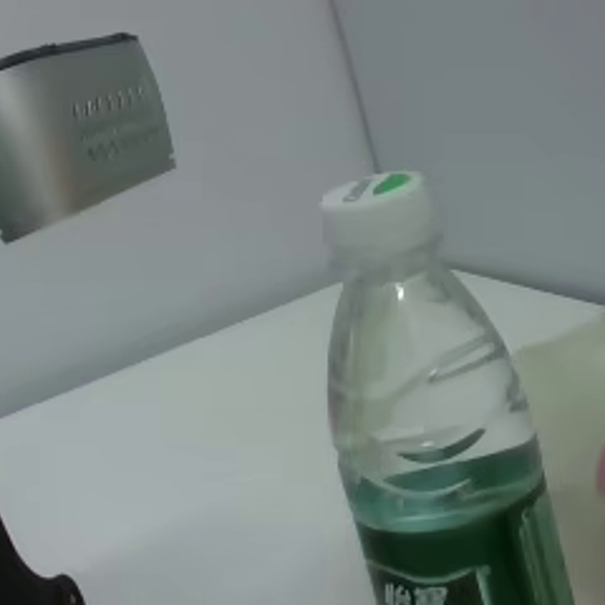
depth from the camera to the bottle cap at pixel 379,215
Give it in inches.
roughly 16.7 in
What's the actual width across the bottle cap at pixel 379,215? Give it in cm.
roughly 3.0 cm
